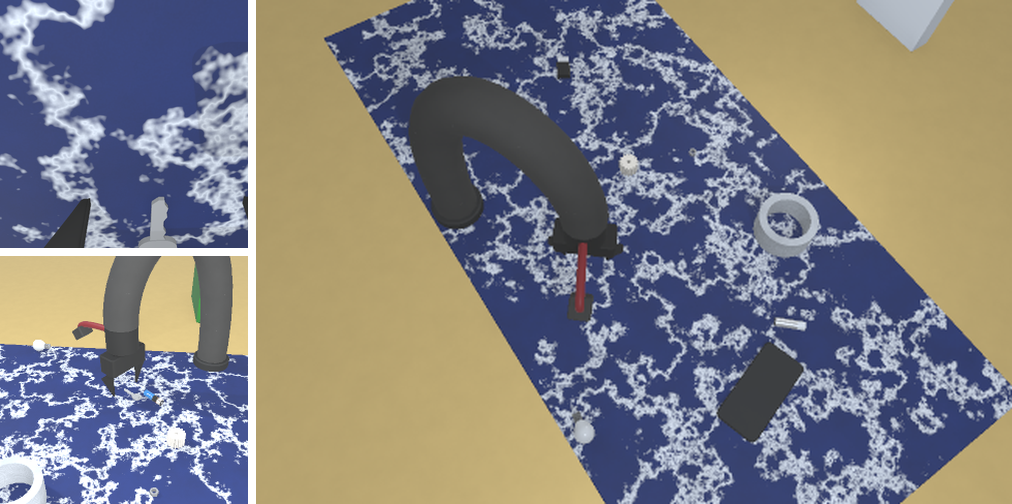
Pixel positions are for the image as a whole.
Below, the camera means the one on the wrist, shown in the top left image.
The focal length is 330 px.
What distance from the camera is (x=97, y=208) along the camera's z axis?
0.153m

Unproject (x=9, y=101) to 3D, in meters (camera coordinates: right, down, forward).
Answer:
(-0.040, -0.008, 0.117)

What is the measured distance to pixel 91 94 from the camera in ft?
0.376

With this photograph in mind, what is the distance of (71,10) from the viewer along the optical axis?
9.7 cm

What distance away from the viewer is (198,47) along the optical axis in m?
0.103

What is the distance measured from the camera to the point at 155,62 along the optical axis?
0.107 metres

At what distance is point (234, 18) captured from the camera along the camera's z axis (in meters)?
0.097

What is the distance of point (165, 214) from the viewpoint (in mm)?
152

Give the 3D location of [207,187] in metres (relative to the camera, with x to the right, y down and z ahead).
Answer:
(0.037, 0.028, 0.144)

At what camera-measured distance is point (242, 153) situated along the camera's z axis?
132mm

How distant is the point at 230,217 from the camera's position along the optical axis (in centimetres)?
15.8
